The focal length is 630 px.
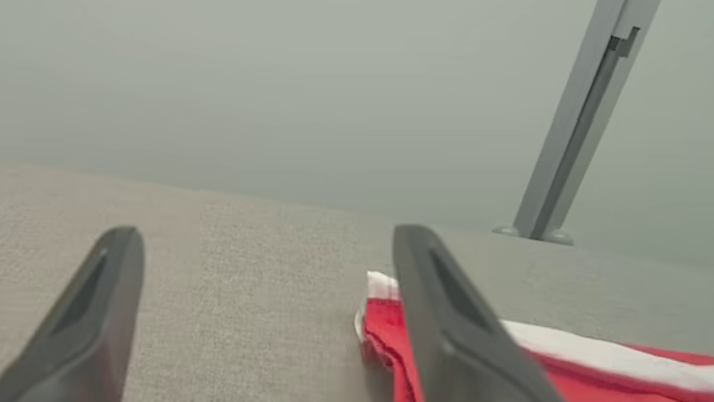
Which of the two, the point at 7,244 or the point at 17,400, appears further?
the point at 7,244

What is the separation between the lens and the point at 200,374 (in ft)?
0.941

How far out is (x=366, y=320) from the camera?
1.077ft

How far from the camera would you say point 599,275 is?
46.5cm

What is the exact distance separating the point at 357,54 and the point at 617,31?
0.279m

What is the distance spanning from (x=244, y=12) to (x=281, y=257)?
338 millimetres

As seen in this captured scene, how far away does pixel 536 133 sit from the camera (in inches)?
29.12

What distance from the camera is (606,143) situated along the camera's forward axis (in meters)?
0.769

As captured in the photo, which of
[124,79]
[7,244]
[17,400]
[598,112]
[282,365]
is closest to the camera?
[17,400]

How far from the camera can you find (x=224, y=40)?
647mm

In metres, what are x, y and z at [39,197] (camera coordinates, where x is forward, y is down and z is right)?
(0.408, -0.001, -0.213)

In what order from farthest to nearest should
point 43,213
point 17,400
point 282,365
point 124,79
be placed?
point 124,79 > point 43,213 > point 282,365 > point 17,400

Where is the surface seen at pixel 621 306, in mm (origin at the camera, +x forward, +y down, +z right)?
(428, 66, 165)

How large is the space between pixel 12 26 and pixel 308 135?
33.3cm

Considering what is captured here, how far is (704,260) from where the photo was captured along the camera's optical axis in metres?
0.851

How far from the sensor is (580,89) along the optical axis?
72.5 centimetres

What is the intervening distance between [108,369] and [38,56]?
2.126 feet

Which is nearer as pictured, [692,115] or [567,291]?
[567,291]

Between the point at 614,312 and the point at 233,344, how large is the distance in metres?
0.239

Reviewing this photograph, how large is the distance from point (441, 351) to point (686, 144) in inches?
30.94

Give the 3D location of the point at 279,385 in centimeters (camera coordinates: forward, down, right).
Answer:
(29.2, 8.3, -3.6)

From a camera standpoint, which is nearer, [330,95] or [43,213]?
[43,213]

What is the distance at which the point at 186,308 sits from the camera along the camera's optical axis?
32.7 centimetres
